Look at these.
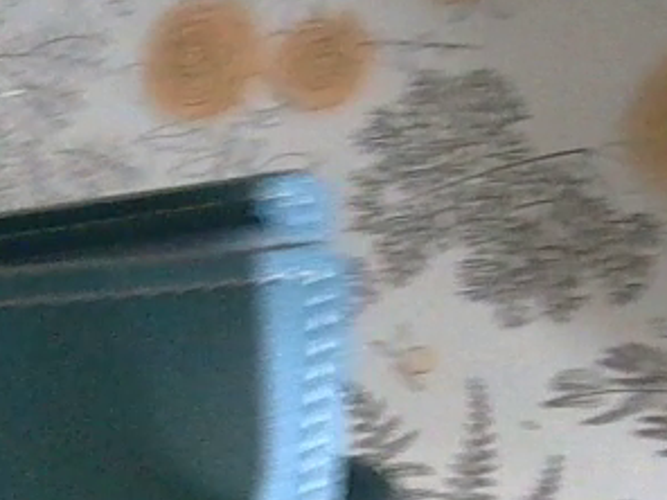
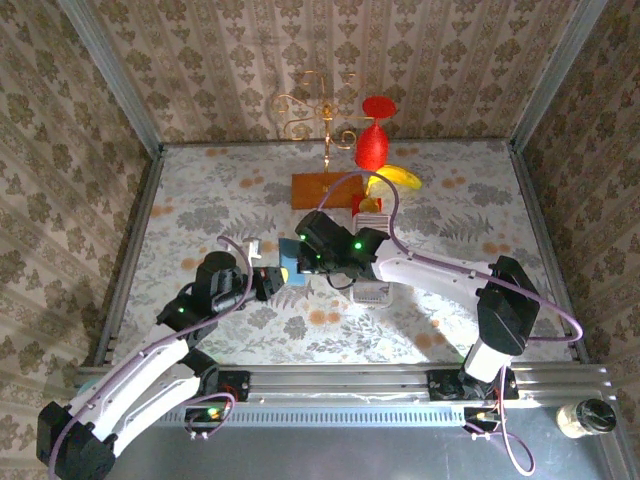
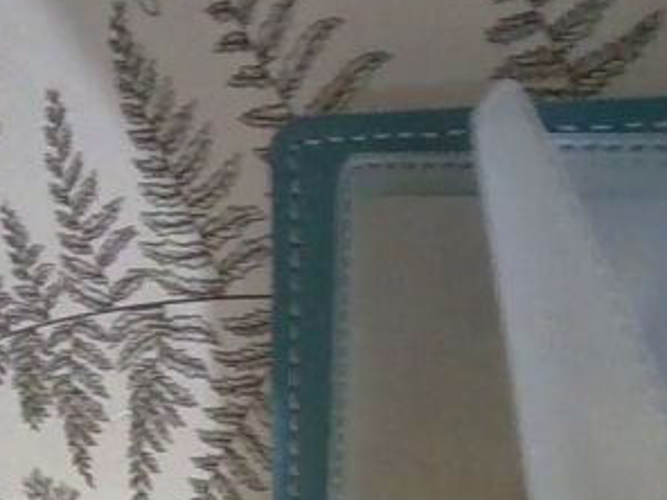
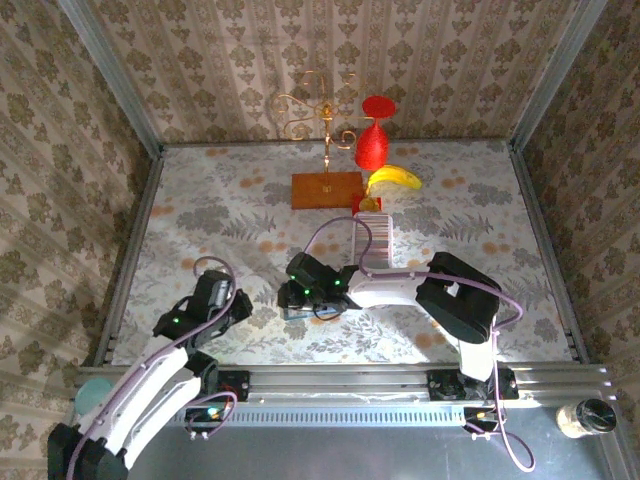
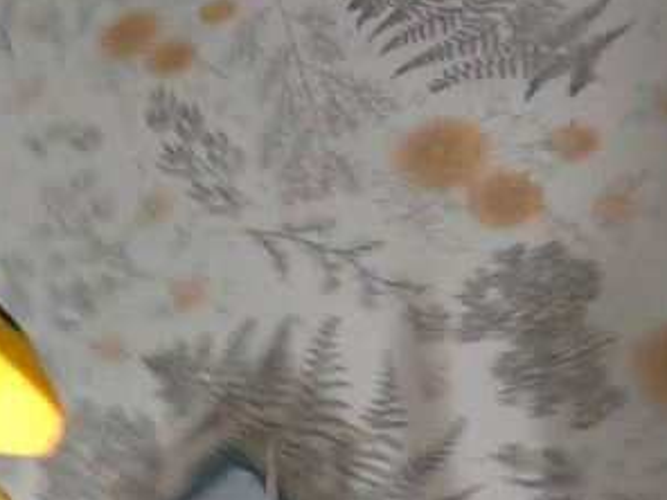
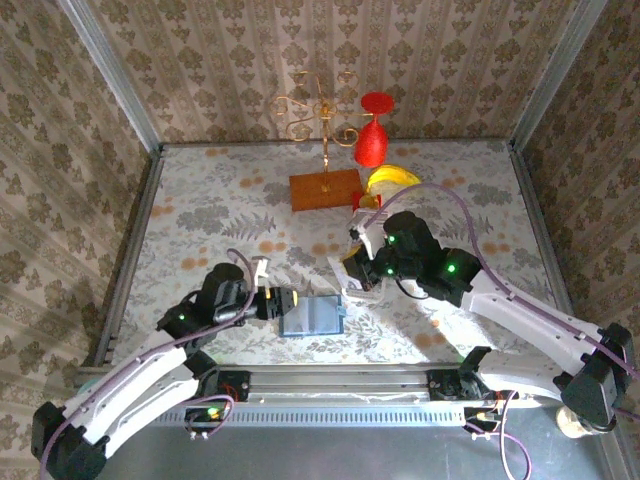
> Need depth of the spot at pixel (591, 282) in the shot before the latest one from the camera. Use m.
0.353m.
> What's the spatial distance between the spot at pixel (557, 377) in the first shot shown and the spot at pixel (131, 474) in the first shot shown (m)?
0.151m.
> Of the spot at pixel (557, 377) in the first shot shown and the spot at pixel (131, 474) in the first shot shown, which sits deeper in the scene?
The spot at pixel (557, 377) in the first shot shown.
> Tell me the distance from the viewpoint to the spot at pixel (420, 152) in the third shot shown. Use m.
0.105m.
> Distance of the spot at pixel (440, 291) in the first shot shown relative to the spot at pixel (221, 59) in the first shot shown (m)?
0.100m.
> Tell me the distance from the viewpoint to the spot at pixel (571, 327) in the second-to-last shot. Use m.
0.344m.
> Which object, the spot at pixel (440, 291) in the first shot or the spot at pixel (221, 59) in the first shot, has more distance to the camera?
The spot at pixel (221, 59) in the first shot.
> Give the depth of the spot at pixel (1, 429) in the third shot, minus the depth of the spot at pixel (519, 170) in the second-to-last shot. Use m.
-0.245m.
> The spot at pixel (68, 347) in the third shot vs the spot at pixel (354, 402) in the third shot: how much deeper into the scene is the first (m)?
0.026m.
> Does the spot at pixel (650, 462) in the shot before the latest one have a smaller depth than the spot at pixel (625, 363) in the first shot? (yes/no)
No.
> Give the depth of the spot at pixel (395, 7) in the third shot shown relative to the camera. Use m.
0.107m.
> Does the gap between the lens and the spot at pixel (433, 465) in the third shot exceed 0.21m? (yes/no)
No.
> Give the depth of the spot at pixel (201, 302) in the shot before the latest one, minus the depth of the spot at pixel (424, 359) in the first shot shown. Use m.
0.163m.
